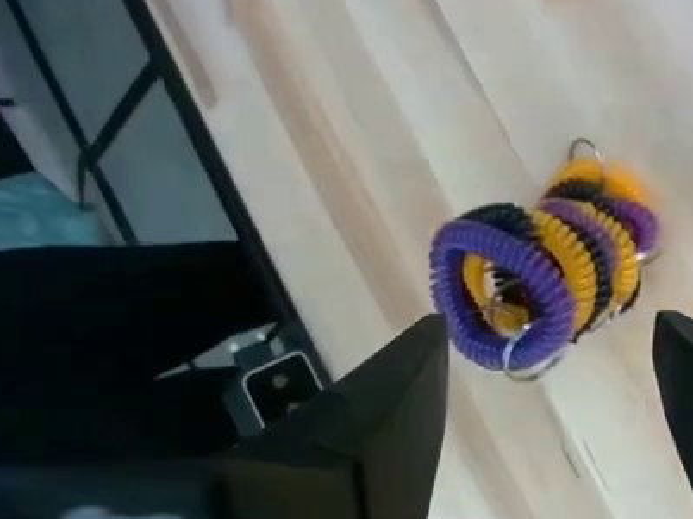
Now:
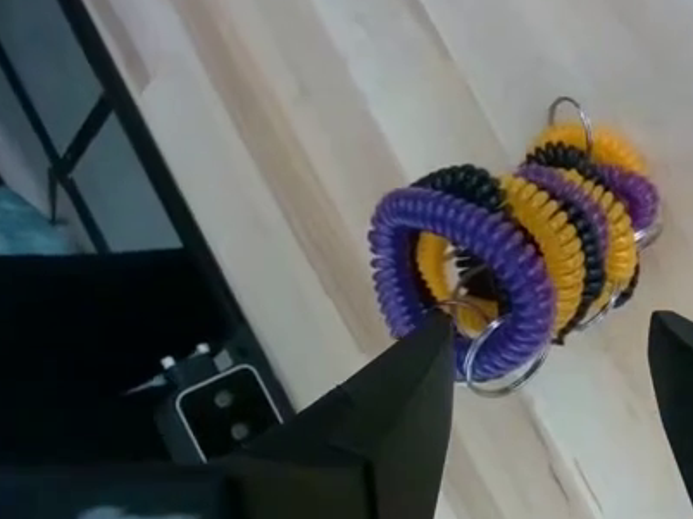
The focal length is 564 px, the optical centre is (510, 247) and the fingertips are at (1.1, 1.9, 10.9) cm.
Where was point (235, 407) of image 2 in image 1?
[289, 389]
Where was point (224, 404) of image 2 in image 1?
[281, 385]
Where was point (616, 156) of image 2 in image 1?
[624, 189]
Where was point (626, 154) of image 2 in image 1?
[632, 188]
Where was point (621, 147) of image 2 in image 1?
[629, 182]
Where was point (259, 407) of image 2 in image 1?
[308, 390]
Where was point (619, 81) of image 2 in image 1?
[629, 127]
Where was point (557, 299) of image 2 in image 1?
[576, 309]
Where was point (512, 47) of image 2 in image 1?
[540, 94]
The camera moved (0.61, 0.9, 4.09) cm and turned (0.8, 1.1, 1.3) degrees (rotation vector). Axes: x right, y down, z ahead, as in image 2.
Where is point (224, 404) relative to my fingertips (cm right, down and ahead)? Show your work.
Match in image 1: (281, 385)
Lens distortion: small
Without the rotation = (281, 385) rotated by (-0.8, -1.1, -1.3) degrees = (271, 400)
Disparity in x = 271 - 224 = 47 px
Pixels from centre = 271 - 510 = -239 px
Depth = (focal length * move right - pixels from centre * move ahead) / disparity = (564 * 0.61 - (-239) * 4.09) / 47 = (344.04 - (-977.51)) / 47 = 1321.55 / 47 = 28.1 cm
Right of the camera ~ -14.4 cm
Down from the camera ~ 7.9 cm
From the fingertips = (right, down, depth) - fingertips = (-14.4, 7.9, 28.1) - (1.1, 1.9, 10.9) = (-15.5, 6.0, 17.2) cm
Would the fingertips close on that exact spot? no
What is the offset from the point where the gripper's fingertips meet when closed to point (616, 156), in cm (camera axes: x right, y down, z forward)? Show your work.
Match in image 1: (624, 189)
Lens distortion: small
Without the rotation = (624, 189) rotated by (-0.8, -1.1, -1.3) degrees = (611, 195)
Disparity in y = 195 - 156 = 39 px
Pixels from centre = 195 - 247 = -52 px
Depth = (focal length * move down - pixels from centre * move ahead) / disparity = (564 * 0.9 - (-52) * 4.09) / 39 = (507.6 - (-212.68)) / 39 = 720.28 / 39 = 18.5 cm
Right of the camera = (x - centre x) * depth / focal length = (616 - 510) * 18.5 / 564 = 3.5 cm
Down from the camera = (y - centre y) * depth / focal length = (156 - 247) * 18.5 / 564 = -3.0 cm
From the fingertips = (right, down, depth) - fingertips = (3.5, -3.0, 18.5) - (1.1, 1.9, 10.9) = (2.4, -4.9, 7.6) cm
Would the fingertips close on that exact spot? no
